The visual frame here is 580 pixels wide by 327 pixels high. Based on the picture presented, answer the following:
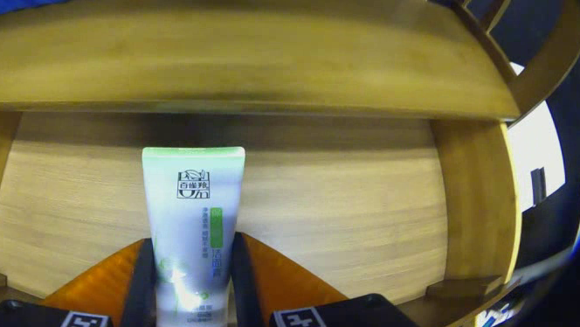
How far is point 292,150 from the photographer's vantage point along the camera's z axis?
0.280 m

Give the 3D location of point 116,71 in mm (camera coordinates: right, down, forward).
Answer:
(-105, -66, 145)

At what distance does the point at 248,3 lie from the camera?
0.636 ft

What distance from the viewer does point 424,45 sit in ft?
0.728

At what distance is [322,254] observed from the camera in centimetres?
25.3

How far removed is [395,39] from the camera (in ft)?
0.699

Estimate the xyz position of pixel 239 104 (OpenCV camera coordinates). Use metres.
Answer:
(-0.028, -0.038, 0.156)

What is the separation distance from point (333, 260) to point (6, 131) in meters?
0.367

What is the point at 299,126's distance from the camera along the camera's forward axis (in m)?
0.291

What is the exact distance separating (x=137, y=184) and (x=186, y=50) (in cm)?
14.6

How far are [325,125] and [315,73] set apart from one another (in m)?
0.127

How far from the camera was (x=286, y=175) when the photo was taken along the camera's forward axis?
10.64 inches

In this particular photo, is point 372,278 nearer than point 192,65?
No

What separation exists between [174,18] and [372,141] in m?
0.240

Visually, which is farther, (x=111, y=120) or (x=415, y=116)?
(x=111, y=120)

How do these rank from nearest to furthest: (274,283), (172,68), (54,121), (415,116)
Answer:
(274,283) < (172,68) < (415,116) < (54,121)

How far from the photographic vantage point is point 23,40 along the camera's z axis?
13.2 cm
